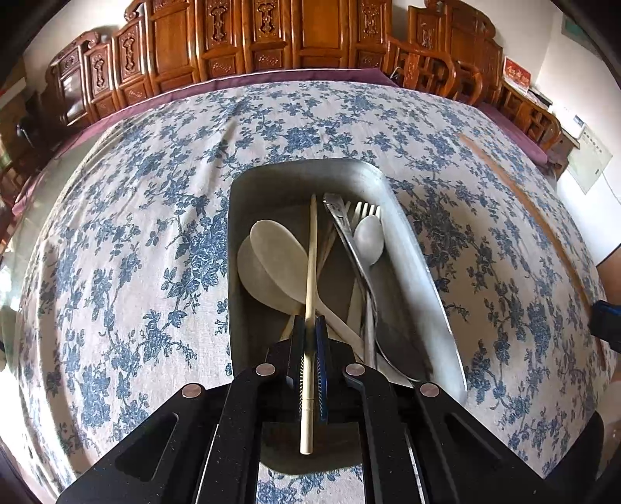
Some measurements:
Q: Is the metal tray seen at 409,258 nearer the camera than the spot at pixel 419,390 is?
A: No.
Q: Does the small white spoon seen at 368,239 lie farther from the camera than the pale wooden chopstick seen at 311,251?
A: Yes.
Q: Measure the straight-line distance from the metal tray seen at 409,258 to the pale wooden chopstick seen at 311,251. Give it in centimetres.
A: Approx. 6.8 centimetres.
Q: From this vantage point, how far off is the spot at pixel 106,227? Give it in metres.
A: Approx. 0.213 metres.
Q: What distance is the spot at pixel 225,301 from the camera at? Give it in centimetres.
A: Approx. 17.9 centimetres.
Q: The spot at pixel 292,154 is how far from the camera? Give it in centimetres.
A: Approx. 27.3 centimetres.
